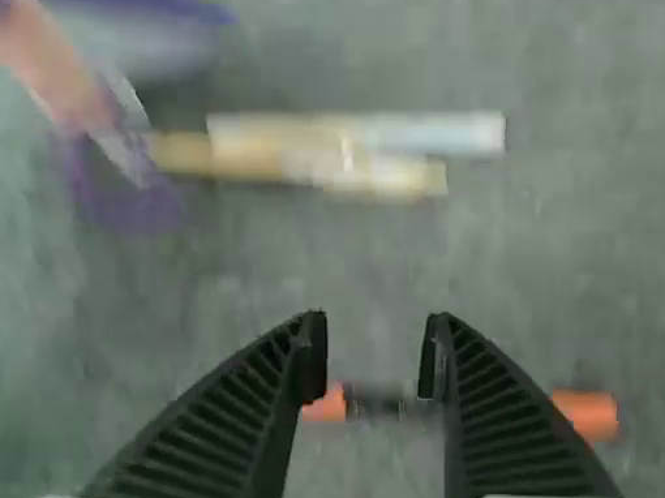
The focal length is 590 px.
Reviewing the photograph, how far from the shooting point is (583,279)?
0.27m

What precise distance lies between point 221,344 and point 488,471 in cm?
20.2

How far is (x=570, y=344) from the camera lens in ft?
0.86

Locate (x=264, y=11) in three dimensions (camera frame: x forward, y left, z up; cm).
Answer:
(33.8, 3.9, 13.6)

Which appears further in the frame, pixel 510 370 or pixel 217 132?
pixel 217 132

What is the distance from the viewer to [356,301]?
0.28 metres

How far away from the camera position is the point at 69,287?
287mm

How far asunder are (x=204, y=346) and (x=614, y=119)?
0.775 ft

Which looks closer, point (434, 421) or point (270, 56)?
point (434, 421)

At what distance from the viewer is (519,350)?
0.26 meters

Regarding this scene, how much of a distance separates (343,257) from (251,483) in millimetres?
199

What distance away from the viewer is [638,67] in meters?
0.31

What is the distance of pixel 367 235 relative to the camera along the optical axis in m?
0.29

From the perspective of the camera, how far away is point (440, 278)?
0.906ft

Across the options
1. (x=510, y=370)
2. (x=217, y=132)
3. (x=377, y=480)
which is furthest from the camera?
(x=217, y=132)

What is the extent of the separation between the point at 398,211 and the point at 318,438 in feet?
0.37

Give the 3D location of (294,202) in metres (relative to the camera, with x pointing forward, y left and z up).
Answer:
(0.294, 0.019, 0.023)
